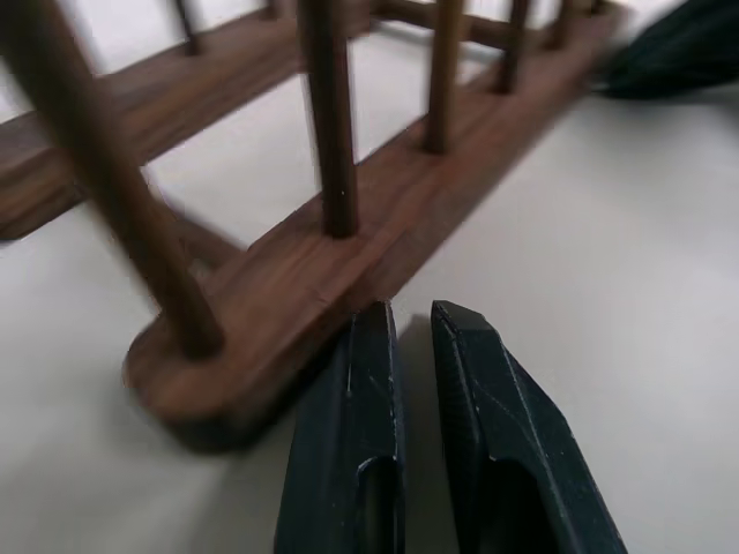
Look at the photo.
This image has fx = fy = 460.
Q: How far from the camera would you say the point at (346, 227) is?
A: 0.096 meters
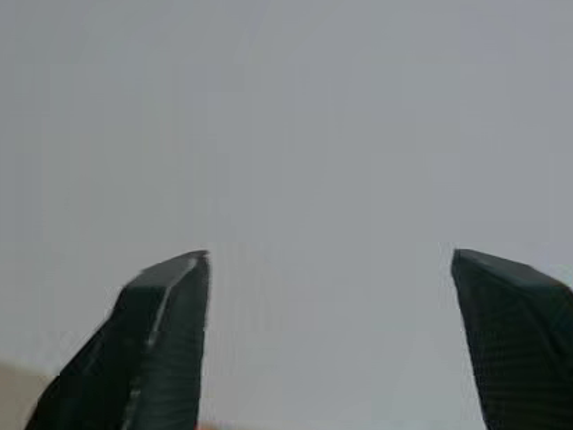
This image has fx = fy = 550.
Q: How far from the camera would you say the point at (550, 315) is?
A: 0.070 meters
